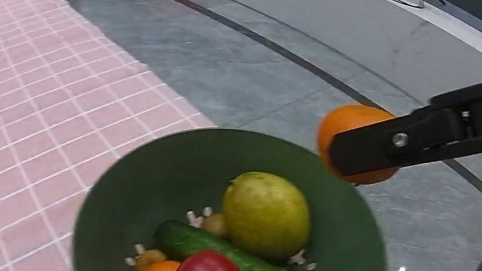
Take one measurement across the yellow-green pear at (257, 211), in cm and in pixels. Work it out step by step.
Physical size ~ 6.7 cm
Edge pixels: (222, 198), (310, 232)
Size in pixels = sqrt((310 - 222)**2 + (232 - 198)**2) = 94 px
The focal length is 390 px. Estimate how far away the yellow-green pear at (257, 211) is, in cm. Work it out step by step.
Depth = focal length * physical size / size in pixels = 390 * 6.7 / 94 = 27.8 cm
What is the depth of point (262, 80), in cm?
127.3
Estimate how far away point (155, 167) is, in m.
0.290
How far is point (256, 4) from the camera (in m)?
1.707
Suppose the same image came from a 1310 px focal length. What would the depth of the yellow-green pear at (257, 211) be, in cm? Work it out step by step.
Depth = focal length * physical size / size in pixels = 1310 * 6.7 / 94 = 93.4 cm
